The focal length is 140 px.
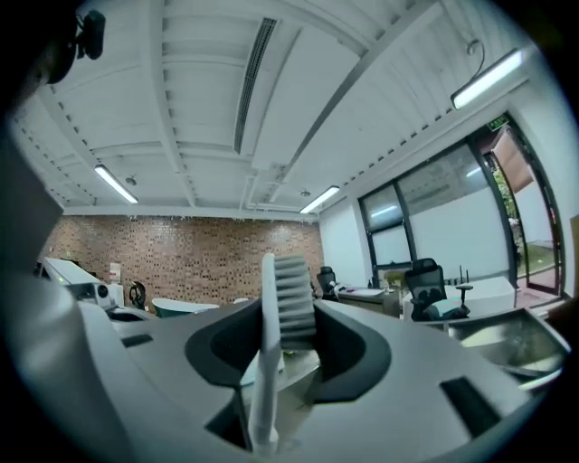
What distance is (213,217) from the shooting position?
336.6 centimetres

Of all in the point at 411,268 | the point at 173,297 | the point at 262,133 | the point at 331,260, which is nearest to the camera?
the point at 262,133

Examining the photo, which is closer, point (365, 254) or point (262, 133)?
point (262, 133)

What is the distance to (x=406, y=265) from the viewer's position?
2.18 metres

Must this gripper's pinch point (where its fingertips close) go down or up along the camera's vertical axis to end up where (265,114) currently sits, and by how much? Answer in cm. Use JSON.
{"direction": "up", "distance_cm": 119.0}

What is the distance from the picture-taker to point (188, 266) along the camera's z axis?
2.86 meters

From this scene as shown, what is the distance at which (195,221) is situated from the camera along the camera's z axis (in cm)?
317.8

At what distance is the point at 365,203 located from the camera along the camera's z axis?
3206 millimetres

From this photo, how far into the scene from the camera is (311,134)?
1.53 metres

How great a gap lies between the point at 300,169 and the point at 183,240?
3.23 meters

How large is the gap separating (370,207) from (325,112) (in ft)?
8.31

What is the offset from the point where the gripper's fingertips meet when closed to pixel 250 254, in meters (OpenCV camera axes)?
(-0.977, 0.565, 3.401)

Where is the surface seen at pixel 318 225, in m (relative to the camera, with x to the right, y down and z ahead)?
(1.038, -0.180, 4.492)

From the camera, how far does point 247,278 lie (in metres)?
3.34

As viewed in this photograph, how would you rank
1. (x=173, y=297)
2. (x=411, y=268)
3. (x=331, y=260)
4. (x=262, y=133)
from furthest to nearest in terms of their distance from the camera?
(x=331, y=260), (x=173, y=297), (x=411, y=268), (x=262, y=133)

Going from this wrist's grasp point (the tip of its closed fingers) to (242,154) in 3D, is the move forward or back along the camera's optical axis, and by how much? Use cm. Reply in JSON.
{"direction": "forward", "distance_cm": 148.3}

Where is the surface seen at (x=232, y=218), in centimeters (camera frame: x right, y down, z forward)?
(-149.8, -34.2, 354.5)

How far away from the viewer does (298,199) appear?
379.8cm

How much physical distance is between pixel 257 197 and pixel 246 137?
2170 mm

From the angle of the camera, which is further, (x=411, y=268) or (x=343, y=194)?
(x=343, y=194)

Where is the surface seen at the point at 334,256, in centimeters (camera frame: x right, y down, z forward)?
(132.3, 72.0, 375.0)

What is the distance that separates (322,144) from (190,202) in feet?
10.28

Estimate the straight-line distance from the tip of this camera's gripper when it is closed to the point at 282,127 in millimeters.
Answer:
1615

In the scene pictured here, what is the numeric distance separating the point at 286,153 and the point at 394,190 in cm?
246.4

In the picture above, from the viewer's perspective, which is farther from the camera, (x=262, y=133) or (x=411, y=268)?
(x=411, y=268)

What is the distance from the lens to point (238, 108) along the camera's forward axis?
1048 millimetres

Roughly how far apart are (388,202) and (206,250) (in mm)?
4412
